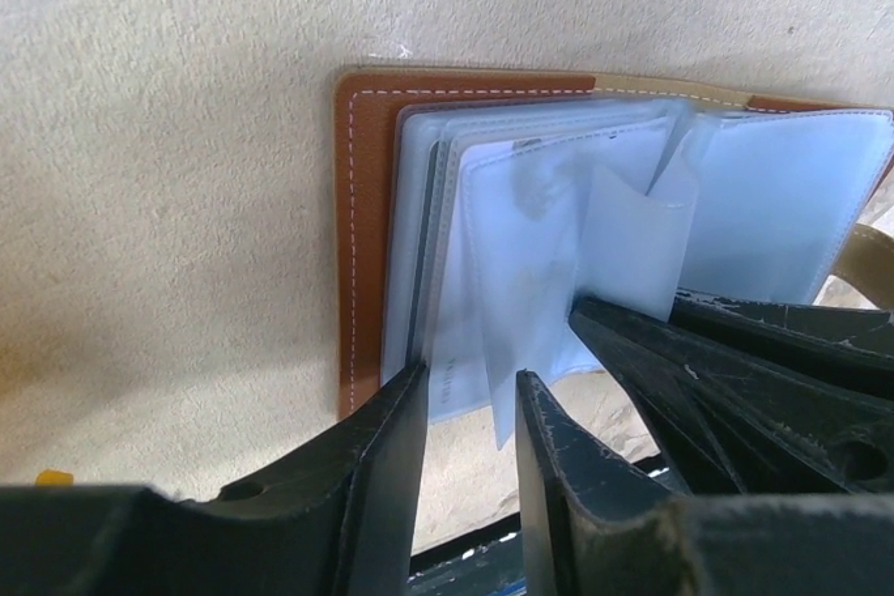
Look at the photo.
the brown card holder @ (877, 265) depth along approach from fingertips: 5 centimetres
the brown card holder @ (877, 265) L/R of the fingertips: Right
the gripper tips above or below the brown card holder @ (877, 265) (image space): Below
